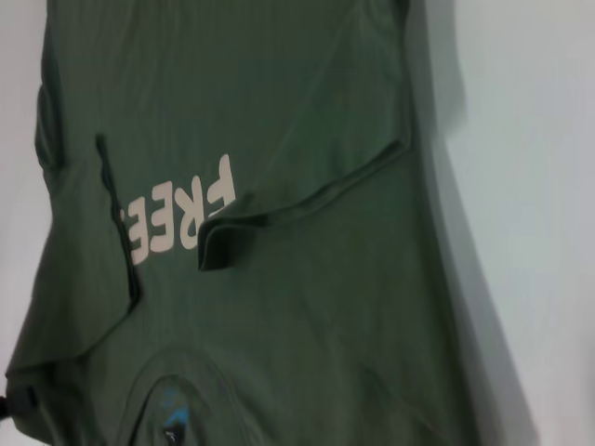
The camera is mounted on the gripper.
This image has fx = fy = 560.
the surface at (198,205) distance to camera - 15.6in
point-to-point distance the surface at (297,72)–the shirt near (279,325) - 5.7in
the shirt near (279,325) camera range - 12.5in
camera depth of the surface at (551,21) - 8.6in
